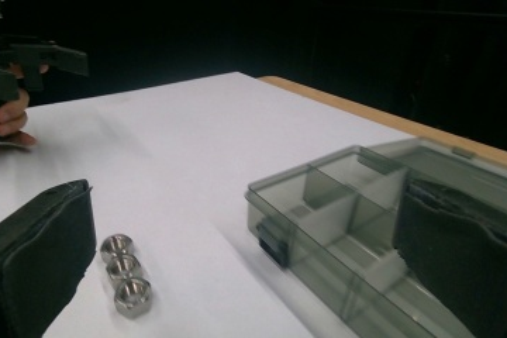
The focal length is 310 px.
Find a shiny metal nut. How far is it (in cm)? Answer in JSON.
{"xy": [133, 292], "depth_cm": 18.9}
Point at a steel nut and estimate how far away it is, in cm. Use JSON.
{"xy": [123, 268], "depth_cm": 20.5}
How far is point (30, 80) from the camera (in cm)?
33.0
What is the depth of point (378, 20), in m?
1.136
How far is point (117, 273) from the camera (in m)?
0.202
